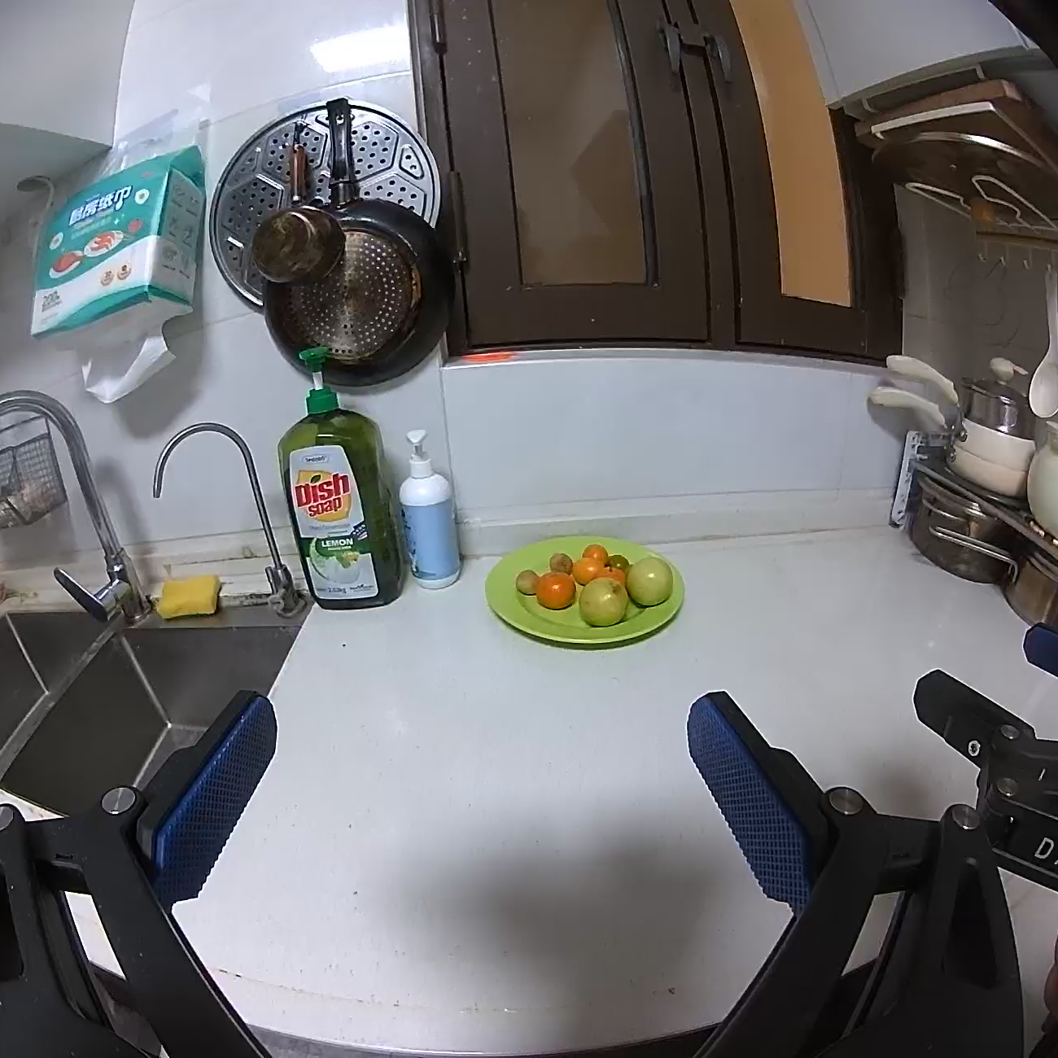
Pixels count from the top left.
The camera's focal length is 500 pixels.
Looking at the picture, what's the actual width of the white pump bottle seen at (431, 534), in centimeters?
6.1 cm.
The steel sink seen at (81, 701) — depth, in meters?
0.499 m.
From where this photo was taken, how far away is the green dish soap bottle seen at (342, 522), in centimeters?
52.0 cm.
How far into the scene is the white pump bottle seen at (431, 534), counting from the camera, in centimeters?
56.6 cm.
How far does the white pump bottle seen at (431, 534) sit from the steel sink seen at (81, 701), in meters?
0.542 m.
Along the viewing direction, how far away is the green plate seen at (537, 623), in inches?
19.6 in.
